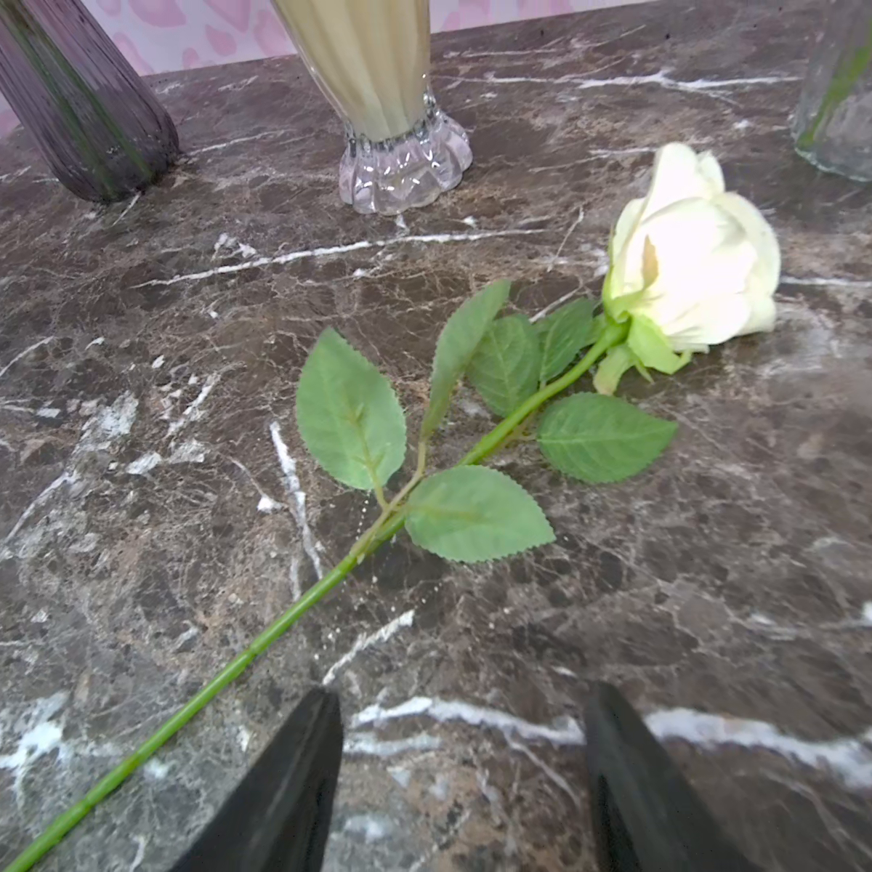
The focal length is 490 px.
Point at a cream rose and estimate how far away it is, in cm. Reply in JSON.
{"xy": [693, 246], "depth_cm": 18.1}
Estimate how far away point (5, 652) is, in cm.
20.5
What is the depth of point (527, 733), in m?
0.15
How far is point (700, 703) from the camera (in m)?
0.14
